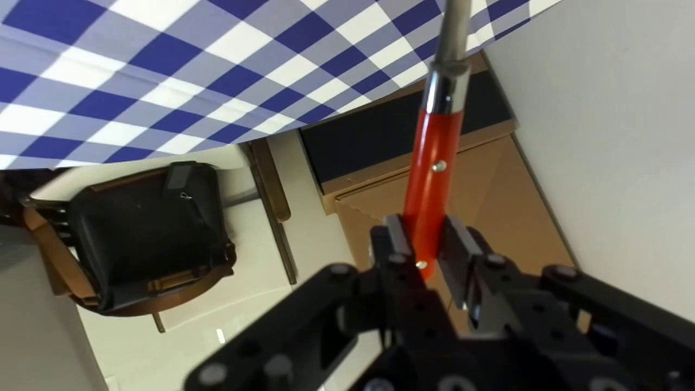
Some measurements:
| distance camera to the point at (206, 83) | 384 millimetres |
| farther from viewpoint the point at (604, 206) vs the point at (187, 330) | the point at (187, 330) |
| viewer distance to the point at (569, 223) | 975 millimetres |
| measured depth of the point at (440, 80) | 123 millimetres |
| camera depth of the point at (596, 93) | 767 millimetres |
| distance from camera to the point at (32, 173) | 821 millimetres |
